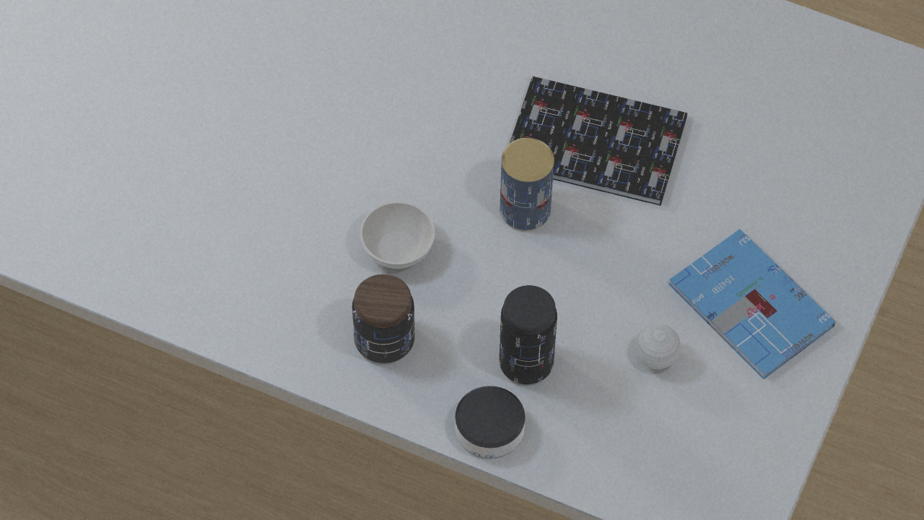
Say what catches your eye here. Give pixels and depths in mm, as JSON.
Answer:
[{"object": "book", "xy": [751, 303], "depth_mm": 3078}]

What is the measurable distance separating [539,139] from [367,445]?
0.729 m

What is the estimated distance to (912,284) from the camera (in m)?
3.894

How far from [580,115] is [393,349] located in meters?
0.444

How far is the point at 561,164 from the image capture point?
3.189 metres

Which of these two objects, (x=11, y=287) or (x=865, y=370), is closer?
(x=11, y=287)

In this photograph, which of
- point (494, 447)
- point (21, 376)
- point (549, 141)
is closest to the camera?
point (494, 447)

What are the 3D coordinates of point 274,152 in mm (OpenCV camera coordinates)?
(-246, -142, 3211)

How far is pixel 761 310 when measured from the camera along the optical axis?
3073mm

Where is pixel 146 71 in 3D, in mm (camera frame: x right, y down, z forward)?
(-422, -252, 3279)

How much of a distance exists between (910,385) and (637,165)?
2.723ft

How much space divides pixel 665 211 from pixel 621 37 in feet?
0.934

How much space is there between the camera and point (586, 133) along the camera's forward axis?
3.214m

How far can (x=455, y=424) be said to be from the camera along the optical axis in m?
2.967

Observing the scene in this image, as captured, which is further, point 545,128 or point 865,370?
point 865,370

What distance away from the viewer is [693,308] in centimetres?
308.8

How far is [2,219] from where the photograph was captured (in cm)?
315.3

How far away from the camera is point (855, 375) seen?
12.485ft
